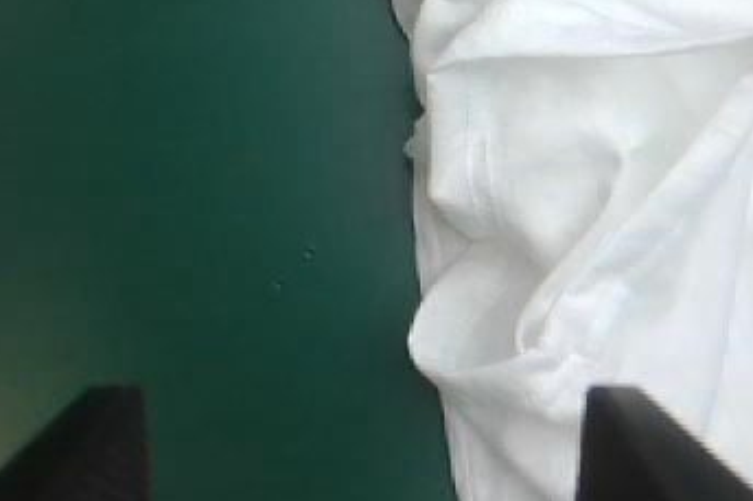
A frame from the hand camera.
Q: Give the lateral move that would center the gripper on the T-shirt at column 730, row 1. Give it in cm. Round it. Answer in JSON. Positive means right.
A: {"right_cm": 11}
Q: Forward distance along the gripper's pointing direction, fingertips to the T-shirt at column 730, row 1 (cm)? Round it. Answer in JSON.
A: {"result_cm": 23}
